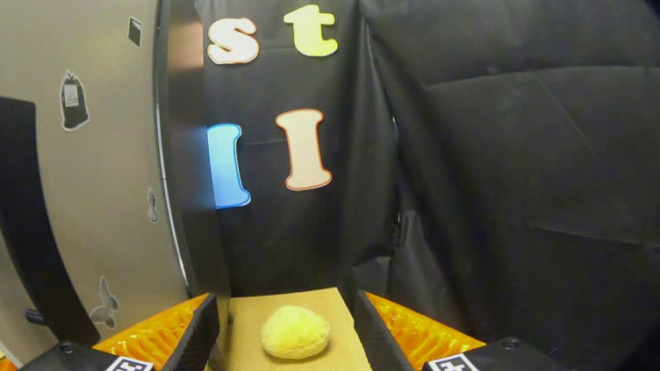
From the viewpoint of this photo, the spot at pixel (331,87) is 38.5 centimetres away.
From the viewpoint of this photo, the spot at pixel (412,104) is 32.7 centimetres away.
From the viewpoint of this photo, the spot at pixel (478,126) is 24.2 centimetres away.
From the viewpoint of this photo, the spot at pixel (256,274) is 37.9 centimetres away.
